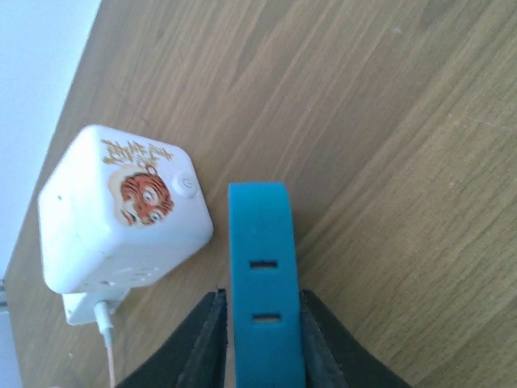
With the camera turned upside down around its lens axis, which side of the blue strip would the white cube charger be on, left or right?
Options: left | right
right

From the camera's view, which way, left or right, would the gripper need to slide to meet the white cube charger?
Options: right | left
left

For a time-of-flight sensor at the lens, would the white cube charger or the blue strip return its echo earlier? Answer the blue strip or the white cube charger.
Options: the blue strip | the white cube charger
the blue strip

